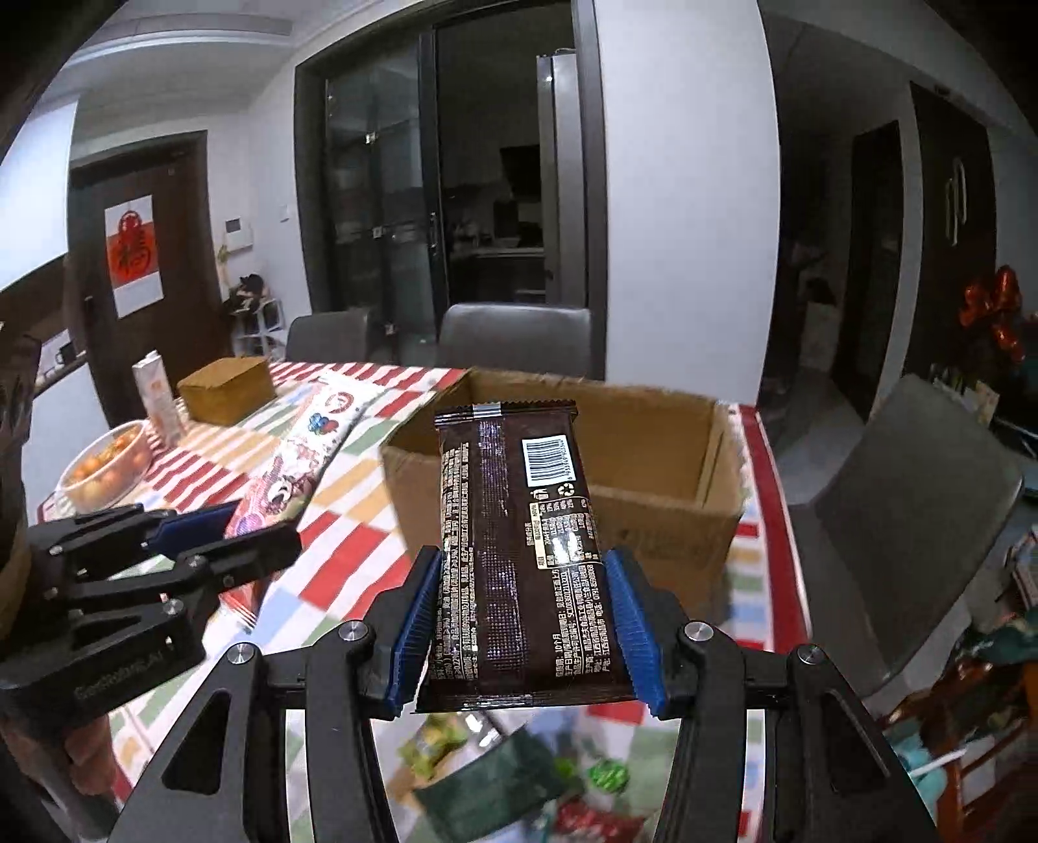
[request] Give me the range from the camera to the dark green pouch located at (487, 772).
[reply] 0.179 m.
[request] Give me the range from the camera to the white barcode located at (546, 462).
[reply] 0.141 m.
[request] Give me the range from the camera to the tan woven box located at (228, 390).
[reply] 0.638 m.
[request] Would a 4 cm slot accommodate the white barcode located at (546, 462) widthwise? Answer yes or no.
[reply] Yes.
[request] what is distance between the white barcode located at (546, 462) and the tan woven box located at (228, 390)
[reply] 0.791 m.
